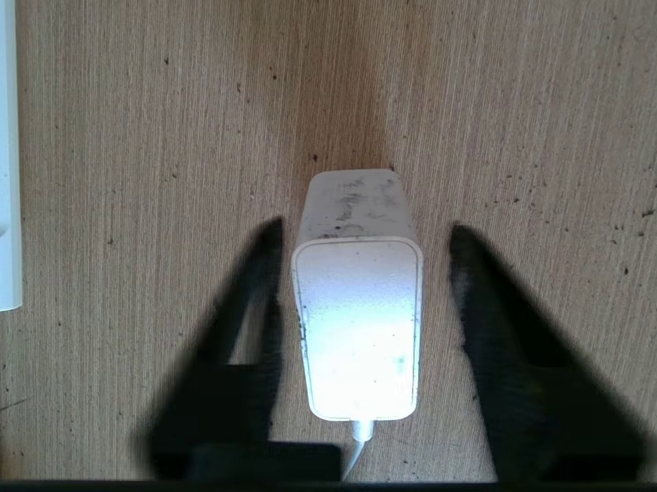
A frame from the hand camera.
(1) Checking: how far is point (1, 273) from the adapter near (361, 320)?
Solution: around 0.114 meters
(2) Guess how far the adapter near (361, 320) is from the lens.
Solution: around 0.098 meters
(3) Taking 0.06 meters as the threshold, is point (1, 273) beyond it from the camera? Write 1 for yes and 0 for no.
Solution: 1
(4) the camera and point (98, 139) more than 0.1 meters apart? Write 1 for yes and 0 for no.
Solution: 1
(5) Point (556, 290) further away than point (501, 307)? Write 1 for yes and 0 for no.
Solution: 1
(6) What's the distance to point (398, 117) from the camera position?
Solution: around 0.143 meters
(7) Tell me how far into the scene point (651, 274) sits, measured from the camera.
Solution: around 0.147 meters
